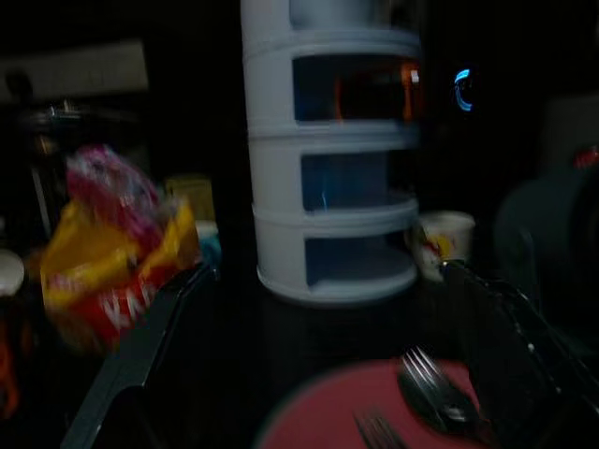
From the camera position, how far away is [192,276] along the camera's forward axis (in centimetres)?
9.2

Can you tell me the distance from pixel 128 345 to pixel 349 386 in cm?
25.4

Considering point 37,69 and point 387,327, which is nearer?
point 387,327

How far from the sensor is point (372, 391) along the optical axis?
29.0 centimetres

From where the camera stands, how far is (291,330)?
0.427m

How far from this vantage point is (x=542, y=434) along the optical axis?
6.6 centimetres

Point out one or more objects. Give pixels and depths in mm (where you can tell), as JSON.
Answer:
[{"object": "white tiered rack", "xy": [331, 159]}, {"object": "yellow snack bag", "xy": [117, 253], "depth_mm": 394}, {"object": "small cup", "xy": [445, 239], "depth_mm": 515}]

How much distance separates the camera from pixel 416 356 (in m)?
0.309

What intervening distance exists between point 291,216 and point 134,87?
0.520 m

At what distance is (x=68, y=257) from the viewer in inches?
15.08

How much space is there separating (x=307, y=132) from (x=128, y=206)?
20.8 centimetres

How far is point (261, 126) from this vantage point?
468 millimetres

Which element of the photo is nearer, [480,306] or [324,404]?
[480,306]

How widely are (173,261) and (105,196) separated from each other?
0.094m

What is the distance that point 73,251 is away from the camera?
1.260 ft

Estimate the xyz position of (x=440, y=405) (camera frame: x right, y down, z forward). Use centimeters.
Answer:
(9.8, 13.0, 26.5)

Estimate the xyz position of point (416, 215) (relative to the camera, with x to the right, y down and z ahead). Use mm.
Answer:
(153, -8, 509)

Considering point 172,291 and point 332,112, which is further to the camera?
point 332,112
